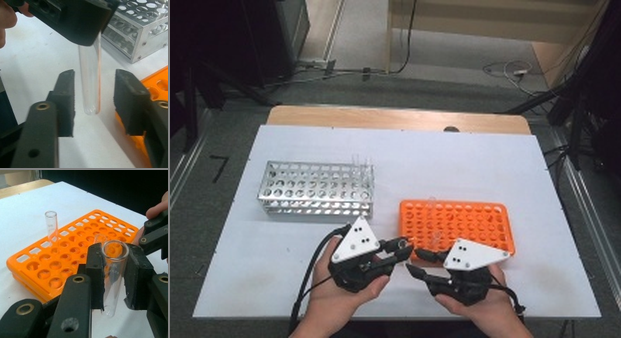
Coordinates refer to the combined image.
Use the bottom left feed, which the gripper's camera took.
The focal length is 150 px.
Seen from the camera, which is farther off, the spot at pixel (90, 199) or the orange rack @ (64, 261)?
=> the spot at pixel (90, 199)
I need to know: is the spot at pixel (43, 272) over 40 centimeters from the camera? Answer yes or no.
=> no
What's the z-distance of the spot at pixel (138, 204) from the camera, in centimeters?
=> approximately 103.1 centimeters
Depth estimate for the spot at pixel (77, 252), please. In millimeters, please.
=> approximately 257 millimeters
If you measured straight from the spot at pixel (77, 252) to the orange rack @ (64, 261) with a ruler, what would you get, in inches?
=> approximately 1.1 inches
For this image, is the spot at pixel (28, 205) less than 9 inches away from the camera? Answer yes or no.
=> no
